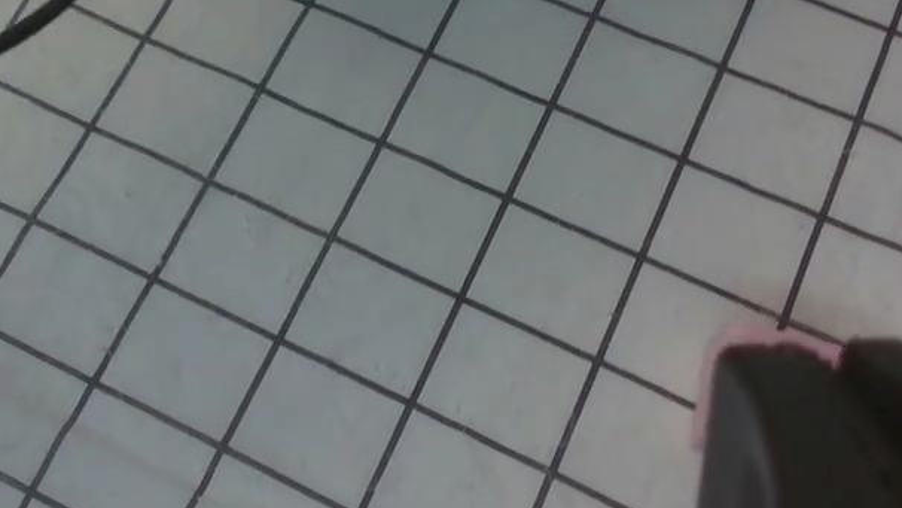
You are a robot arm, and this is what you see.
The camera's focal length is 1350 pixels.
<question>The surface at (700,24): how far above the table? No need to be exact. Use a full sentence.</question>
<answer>The surface at (700,24) is 0 mm above the table.</answer>
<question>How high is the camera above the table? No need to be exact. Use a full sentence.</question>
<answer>The camera is 438 mm above the table.</answer>
